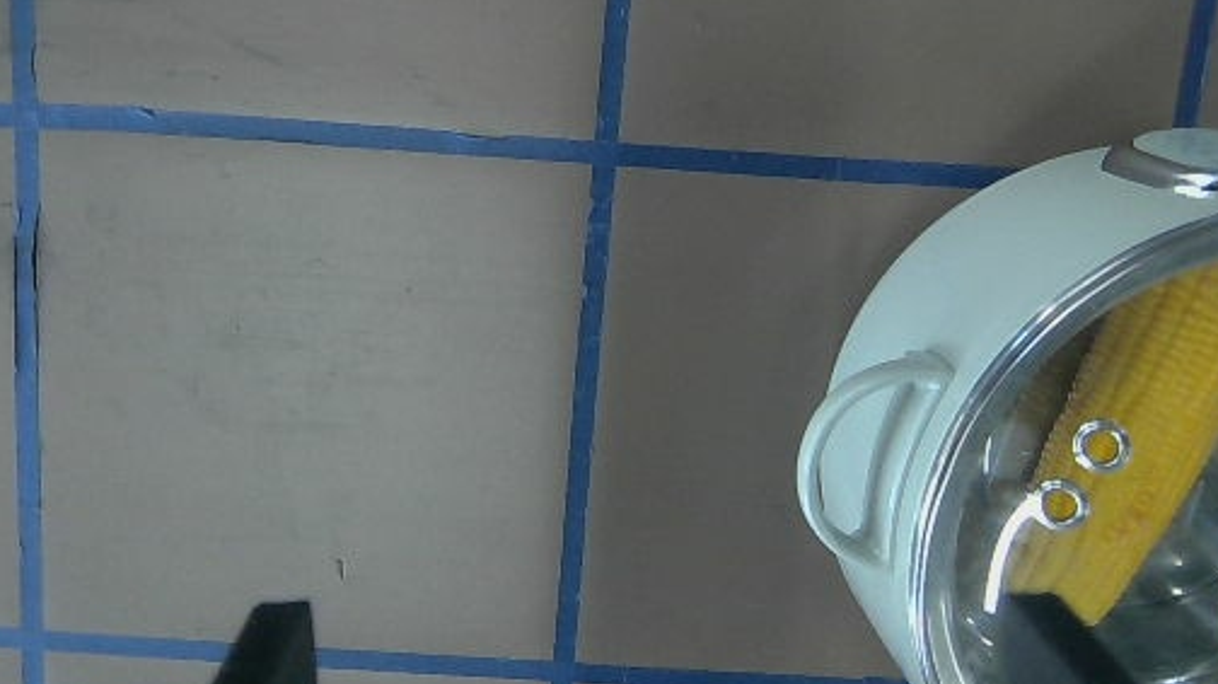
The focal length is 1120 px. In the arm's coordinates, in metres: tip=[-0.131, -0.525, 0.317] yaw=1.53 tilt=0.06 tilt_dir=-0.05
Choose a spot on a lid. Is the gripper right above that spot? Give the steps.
Lid: at (1129, 477)
Where the gripper would land: (590, 231)
Offset right in the picture ≈ 0.189 m
Offset up in the picture ≈ -0.073 m
Picture right, in the arm's axes = (cos(yaw), sin(yaw)) = (cos(1.53), sin(1.53)) = (0.041, 0.999)
Picture up, in the arm's axes = (-sin(yaw), cos(yaw)) = (-0.999, 0.041)
Move = offset right * picture right + offset up * picture up = 0.189 * (0.041, 0.999) + (-0.073) * (-0.999, 0.041) = (0.081, 0.186) m
Goal = tip + move = (-0.131, -0.525) + (0.081, 0.186) = (-0.050, -0.339) m
Length of the move = sqrt(0.081^2 + 0.186^2) = 0.203 m
Lined up (within 0.02 m)? 0.203 >= 0.02, so no
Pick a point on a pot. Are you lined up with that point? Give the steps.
Pot: at (926, 445)
Where the gripper would land: (590, 231)
Offset right in the picture ≈ 0.102 m
Offset up in the picture ≈ -0.045 m
Picture right, in the arm's axes = (cos(yaw), sin(yaw)) = (cos(1.53), sin(1.53)) = (0.041, 0.999)
Picture up, in the arm's axes = (-sin(yaw), cos(yaw)) = (-0.999, 0.041)
Move = offset right * picture right + offset up * picture up = 0.102 * (0.041, 0.999) + (-0.045) * (-0.999, 0.041) = (0.049, 0.100) m
Goal = tip + move = (-0.131, -0.525) + (0.049, 0.100) = (-0.082, -0.425) m
Length of the move = sqrt(0.049^2 + 0.100^2) = 0.111 m
Lined up (within 0.02 m)? 0.111 >= 0.02, so no
